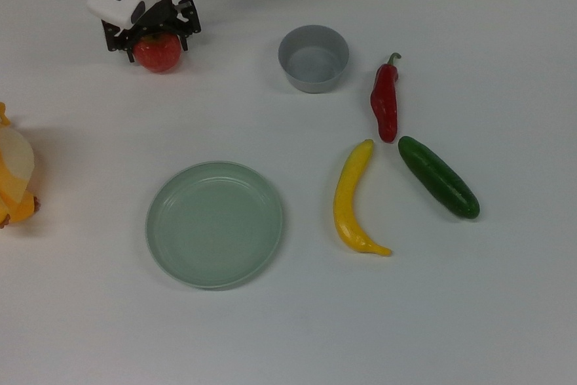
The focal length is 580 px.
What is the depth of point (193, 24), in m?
0.947
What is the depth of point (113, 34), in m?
0.897
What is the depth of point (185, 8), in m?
0.916
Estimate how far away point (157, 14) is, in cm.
85.9
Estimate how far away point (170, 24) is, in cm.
92.2
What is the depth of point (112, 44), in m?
0.915
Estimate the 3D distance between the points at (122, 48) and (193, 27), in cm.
11.7
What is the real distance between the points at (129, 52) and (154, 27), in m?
0.070
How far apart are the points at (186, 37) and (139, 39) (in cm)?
8.0
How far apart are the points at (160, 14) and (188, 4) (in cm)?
7.0
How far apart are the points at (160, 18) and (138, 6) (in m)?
0.079
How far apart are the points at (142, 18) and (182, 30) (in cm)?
10.1
